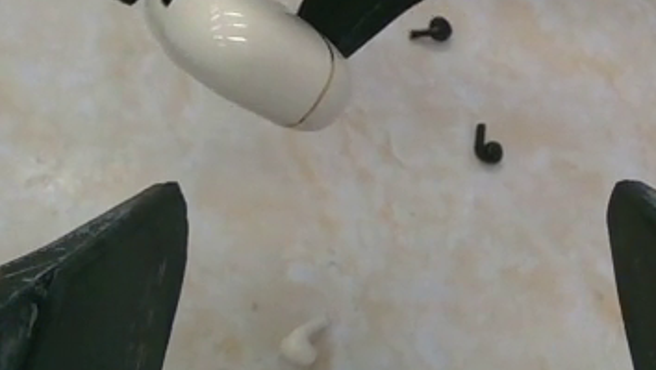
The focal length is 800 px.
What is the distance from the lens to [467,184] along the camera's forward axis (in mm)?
507

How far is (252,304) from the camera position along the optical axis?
43.2cm

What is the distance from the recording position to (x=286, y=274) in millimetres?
445

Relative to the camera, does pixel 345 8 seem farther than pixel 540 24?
No

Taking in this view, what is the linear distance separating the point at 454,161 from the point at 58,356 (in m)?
0.426

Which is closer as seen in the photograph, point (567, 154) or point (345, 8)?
point (345, 8)

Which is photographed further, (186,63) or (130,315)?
(186,63)

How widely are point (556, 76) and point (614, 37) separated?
81mm

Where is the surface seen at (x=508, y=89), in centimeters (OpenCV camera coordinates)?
(12.8, -6.7, 55.4)

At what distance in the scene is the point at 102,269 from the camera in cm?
11.4

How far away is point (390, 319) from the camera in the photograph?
450 millimetres

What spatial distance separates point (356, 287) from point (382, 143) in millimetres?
98

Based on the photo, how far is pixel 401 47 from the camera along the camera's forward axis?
542mm

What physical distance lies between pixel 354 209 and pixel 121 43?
6.62 inches

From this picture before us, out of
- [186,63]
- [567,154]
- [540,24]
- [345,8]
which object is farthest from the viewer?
[540,24]

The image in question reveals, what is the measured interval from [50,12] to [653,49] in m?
0.449

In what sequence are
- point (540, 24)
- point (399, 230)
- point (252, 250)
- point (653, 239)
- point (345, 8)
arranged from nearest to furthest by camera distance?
1. point (653, 239)
2. point (345, 8)
3. point (252, 250)
4. point (399, 230)
5. point (540, 24)

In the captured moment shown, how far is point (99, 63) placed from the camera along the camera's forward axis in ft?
1.542

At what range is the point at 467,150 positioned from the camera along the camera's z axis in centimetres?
51.8

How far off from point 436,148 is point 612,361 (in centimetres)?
16.8

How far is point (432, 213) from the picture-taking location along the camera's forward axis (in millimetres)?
488

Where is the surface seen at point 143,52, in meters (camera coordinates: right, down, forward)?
(-0.107, -0.079, 0.482)

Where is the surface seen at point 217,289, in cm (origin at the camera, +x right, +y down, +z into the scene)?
(-5.5, 5.2, 43.0)
